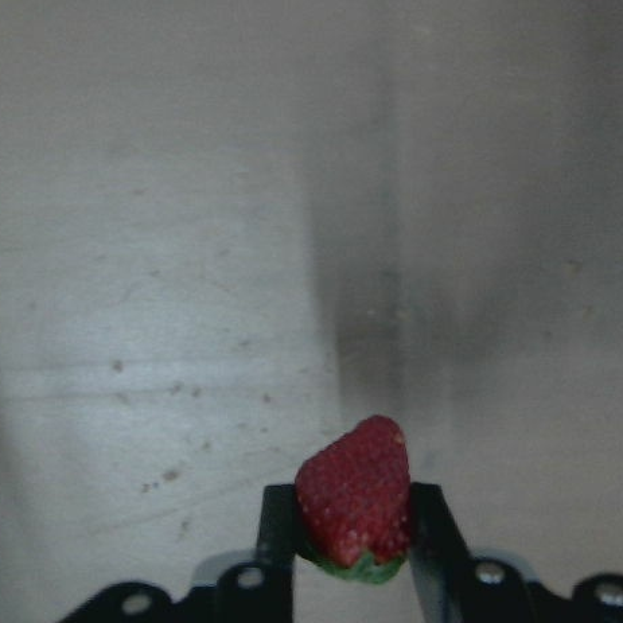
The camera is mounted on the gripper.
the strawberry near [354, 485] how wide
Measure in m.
0.025 m or so.
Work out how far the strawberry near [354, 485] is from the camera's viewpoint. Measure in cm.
The depth is 14.0 cm.
